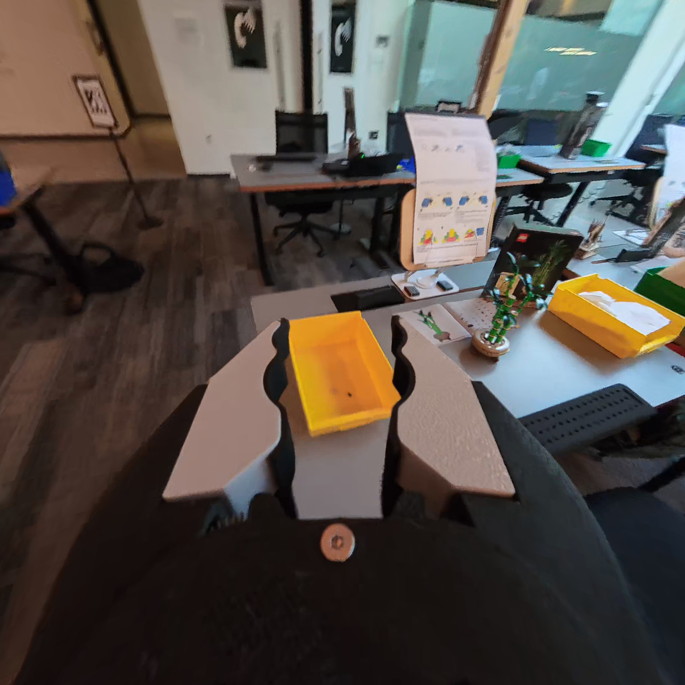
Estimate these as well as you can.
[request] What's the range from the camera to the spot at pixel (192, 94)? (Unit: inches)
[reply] Approximately 138.2 in.
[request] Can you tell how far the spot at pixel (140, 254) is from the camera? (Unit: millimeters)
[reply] Approximately 2529 mm.
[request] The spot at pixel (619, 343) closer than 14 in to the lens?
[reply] No.
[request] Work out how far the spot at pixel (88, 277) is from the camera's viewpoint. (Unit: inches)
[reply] Approximately 78.6 in.
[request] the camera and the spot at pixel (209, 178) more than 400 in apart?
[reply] No.
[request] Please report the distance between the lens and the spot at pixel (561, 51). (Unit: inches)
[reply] Approximately 159.9 in.
